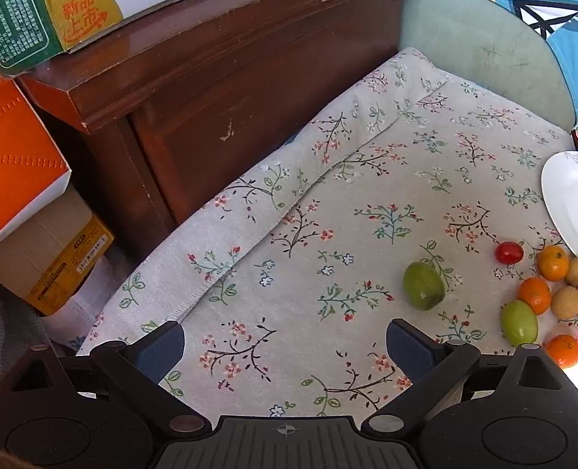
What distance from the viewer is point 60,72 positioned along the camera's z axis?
0.142 metres

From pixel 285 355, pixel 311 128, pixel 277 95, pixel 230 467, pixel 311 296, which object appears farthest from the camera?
pixel 311 128

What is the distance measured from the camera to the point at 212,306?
245mm

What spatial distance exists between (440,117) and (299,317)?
0.314m

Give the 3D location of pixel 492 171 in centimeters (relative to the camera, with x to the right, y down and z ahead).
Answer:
(21.9, -6.9, 31.6)

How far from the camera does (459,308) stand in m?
0.230

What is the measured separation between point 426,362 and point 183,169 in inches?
7.71

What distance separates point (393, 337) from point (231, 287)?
0.153m

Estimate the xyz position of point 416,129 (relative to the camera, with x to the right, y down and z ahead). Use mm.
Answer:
(148, -123, 365)

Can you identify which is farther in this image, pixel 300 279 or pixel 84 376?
pixel 300 279

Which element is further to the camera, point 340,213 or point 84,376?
point 340,213

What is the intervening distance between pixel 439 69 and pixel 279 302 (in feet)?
1.410

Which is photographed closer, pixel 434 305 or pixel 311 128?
pixel 434 305

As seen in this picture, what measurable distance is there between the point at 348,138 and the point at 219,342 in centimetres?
22.5

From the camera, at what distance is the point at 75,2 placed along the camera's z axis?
5.36 inches

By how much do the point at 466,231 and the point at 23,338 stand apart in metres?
0.464

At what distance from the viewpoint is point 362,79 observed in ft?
1.188

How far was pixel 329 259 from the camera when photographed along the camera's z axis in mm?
266

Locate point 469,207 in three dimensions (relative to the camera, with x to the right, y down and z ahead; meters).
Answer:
(0.167, -0.026, 0.285)

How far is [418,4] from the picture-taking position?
0.404m

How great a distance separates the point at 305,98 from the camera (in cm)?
31.0

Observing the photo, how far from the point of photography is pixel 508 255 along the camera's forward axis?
23.9cm

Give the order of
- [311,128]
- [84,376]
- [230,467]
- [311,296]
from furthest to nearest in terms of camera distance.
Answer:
[311,128], [311,296], [84,376], [230,467]
